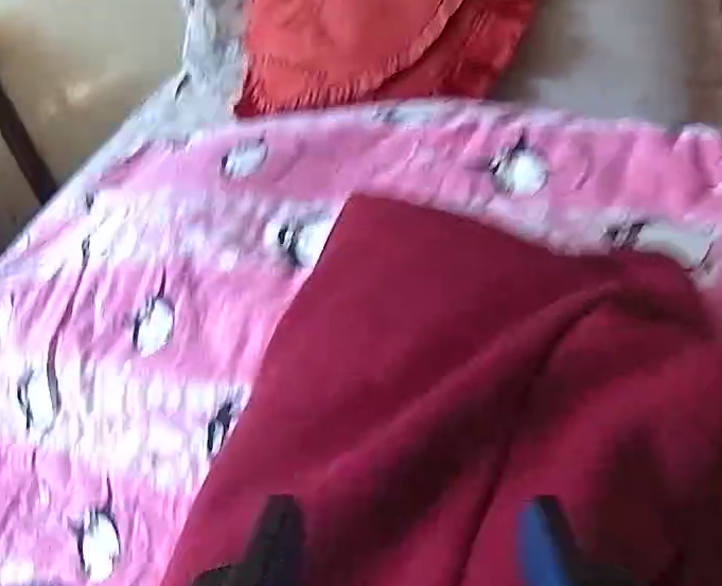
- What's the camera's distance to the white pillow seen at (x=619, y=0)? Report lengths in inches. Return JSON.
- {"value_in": 23.7}
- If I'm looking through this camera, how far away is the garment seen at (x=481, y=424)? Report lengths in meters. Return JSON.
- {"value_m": 0.181}
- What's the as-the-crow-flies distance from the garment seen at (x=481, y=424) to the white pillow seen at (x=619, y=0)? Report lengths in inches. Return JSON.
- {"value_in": 23.4}
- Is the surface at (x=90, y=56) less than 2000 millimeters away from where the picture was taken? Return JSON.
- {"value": true}
